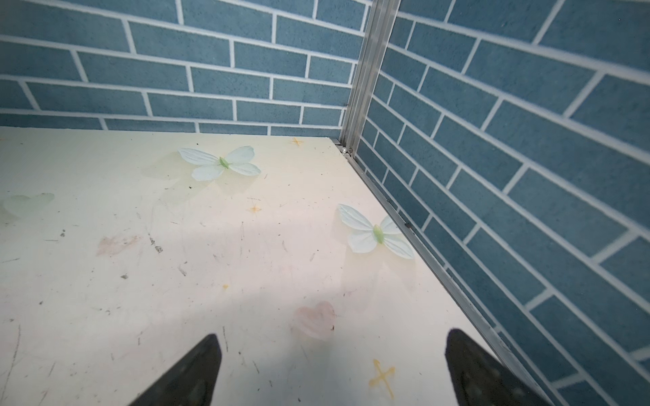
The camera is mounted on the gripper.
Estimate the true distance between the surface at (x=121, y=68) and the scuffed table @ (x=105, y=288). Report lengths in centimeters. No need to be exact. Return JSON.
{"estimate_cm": 30}
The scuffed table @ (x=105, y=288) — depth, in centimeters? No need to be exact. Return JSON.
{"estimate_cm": 19}
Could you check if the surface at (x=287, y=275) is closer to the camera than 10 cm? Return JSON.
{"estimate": false}
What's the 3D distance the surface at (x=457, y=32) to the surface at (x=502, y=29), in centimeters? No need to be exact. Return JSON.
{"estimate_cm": 6}
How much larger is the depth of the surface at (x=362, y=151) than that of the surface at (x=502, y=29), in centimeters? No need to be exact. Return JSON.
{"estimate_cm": 26}
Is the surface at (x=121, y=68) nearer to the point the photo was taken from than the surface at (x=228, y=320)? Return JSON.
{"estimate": false}
